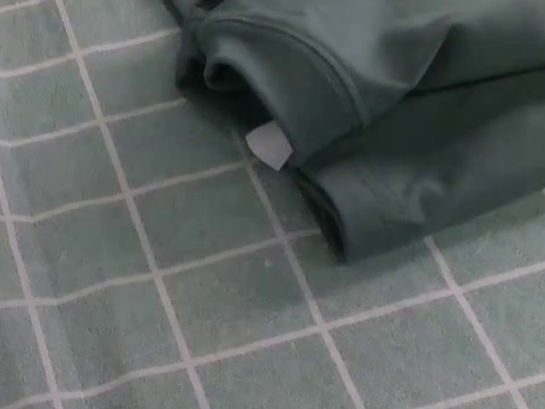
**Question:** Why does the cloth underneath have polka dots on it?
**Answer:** It doesn't have polka dots; it has a grid of pale lines.

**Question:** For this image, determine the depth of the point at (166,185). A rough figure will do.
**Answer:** 0.41m

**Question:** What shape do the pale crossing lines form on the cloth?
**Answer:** Roughly squares or rectangles

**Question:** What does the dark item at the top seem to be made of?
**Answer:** It seems to be made of a smooth, soft fabric.

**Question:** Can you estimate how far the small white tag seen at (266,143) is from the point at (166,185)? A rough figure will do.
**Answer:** 0.04m

